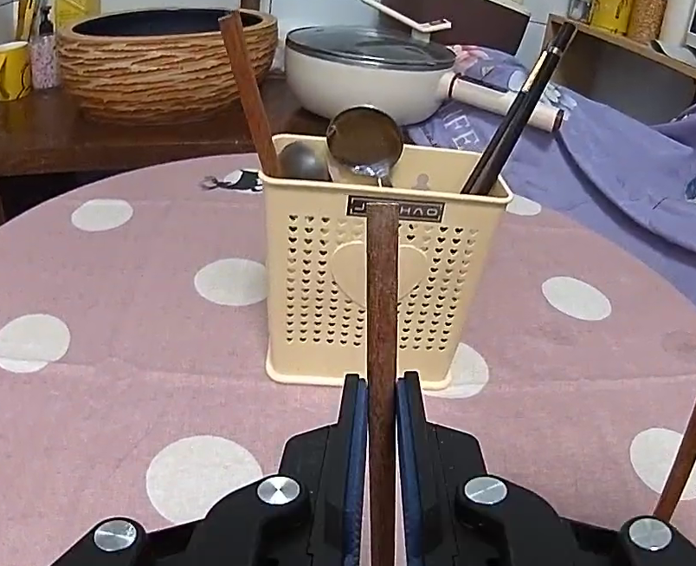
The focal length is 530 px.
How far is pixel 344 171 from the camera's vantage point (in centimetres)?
33.8

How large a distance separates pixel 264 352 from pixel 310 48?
52.5 centimetres

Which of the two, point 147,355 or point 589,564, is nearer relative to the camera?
point 589,564

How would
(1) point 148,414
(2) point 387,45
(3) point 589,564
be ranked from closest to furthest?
(3) point 589,564, (1) point 148,414, (2) point 387,45

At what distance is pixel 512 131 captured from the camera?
0.30 m

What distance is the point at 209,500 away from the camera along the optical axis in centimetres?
28.2

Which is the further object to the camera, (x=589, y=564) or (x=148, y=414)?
(x=148, y=414)

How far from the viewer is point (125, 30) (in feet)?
2.87

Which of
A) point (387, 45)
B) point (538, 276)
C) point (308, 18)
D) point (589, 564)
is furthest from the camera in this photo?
point (308, 18)

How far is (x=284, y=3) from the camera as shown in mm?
1032

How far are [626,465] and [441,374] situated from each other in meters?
0.15

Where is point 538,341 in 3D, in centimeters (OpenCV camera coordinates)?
(15.9, 5.1, 42.5)

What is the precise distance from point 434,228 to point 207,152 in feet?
1.68

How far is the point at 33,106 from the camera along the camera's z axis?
81.0 cm

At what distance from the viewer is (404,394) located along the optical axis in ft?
0.36

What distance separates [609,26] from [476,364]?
1.03 meters

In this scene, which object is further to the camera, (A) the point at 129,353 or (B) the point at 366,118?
(A) the point at 129,353

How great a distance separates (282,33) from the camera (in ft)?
3.51

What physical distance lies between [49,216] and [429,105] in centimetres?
56.8

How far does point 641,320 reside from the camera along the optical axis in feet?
1.50

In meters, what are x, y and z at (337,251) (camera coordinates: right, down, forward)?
(-0.006, -0.018, 0.302)

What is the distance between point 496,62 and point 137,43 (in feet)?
2.03

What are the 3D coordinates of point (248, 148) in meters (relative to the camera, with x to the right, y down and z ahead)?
(-0.142, -0.188, 0.726)
